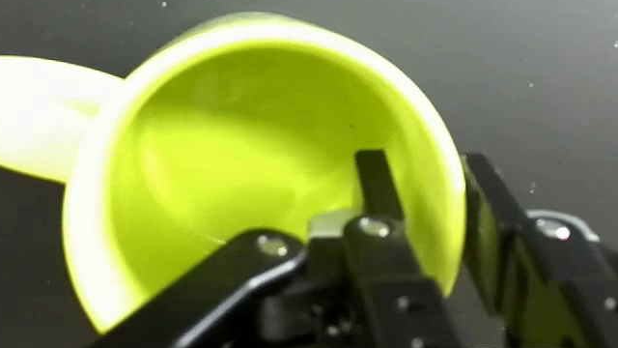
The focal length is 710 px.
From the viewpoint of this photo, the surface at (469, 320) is 10 inches away.
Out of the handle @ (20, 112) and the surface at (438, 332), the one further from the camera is the handle @ (20, 112).
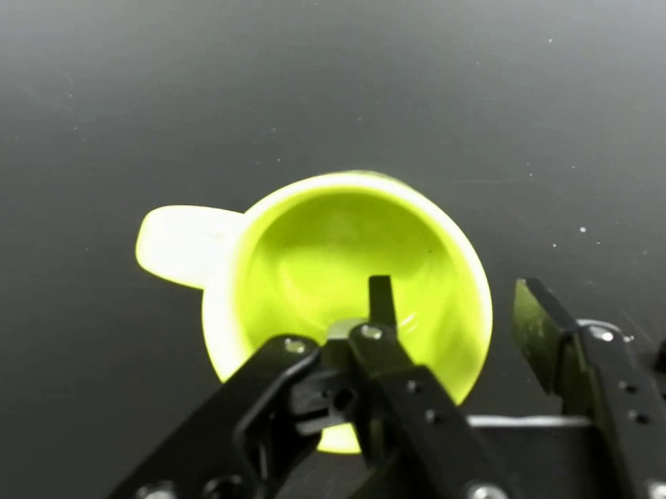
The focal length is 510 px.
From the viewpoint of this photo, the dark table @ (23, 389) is 11 inches away.
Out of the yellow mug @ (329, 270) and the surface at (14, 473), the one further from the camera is the surface at (14, 473).
